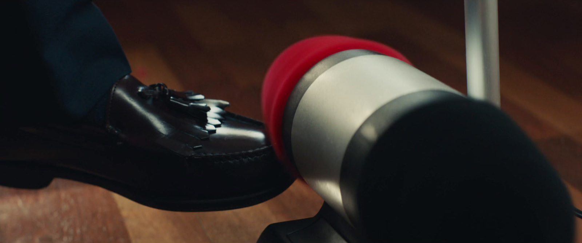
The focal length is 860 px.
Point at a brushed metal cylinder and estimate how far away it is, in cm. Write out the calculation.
Pixel: (346, 114)
Edges: (299, 172), (394, 59)
Span in the image = sqrt((394 - 299)^2 + (172 - 59)^2) = 148 px
Actual span: about 11.5 cm
Depth = focal length * actual span / span in the image = 860 * 11.5 / 148 = 66.8 cm
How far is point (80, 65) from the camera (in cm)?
88.6
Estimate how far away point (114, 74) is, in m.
0.923
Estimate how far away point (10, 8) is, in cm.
80.8
